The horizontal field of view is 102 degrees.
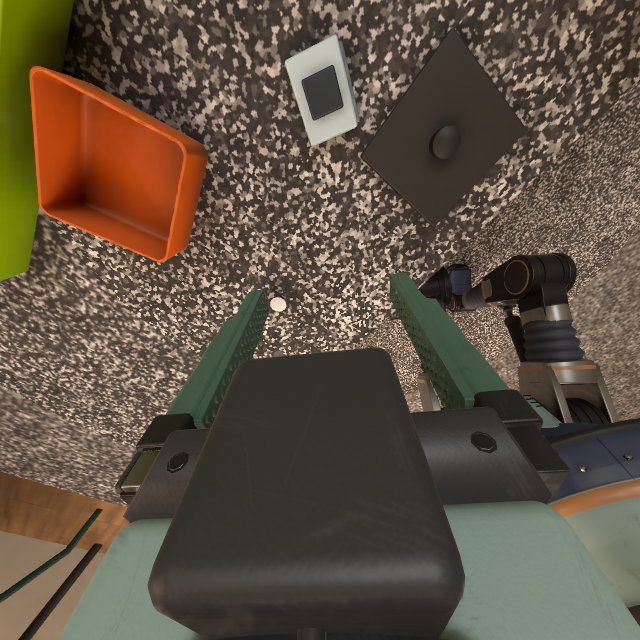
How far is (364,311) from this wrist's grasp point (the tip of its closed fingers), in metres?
0.177

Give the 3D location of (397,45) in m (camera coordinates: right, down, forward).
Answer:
(0.062, -0.221, 0.206)

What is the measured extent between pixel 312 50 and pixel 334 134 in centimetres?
5.6

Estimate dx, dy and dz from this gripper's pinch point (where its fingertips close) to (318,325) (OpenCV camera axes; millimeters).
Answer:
(-7, 25, 180)

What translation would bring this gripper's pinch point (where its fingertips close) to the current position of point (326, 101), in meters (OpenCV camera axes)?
(0.001, -0.163, 0.043)

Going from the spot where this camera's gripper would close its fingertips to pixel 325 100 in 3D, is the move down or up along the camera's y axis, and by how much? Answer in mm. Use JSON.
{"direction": "up", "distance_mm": 163}

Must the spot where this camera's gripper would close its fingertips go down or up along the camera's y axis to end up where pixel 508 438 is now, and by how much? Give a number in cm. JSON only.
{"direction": "down", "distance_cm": 4.2}

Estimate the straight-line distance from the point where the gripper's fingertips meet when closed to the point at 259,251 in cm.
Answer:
16.0

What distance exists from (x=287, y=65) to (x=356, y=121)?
6.7 cm

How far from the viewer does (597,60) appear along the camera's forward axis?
0.210m

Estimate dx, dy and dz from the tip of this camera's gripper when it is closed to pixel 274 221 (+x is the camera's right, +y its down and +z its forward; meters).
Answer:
(-0.054, -0.090, 0.110)

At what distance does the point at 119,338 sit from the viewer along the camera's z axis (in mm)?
362

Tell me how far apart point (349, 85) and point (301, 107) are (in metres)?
0.044

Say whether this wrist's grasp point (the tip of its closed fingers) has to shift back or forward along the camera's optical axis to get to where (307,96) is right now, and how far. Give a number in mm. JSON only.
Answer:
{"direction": "forward", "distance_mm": 42}

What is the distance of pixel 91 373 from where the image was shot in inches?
15.64

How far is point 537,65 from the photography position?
212 mm

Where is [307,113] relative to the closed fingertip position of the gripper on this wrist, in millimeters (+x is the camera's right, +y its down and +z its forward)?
(-15, -159, 51)

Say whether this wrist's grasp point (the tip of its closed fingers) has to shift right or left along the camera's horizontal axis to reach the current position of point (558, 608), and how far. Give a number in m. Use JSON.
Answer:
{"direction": "right", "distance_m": 0.026}

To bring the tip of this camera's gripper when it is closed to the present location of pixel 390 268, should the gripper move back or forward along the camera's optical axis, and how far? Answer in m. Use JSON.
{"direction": "forward", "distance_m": 0.137}

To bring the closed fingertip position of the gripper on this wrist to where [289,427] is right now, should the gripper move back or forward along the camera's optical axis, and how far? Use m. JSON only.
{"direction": "back", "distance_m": 0.131}
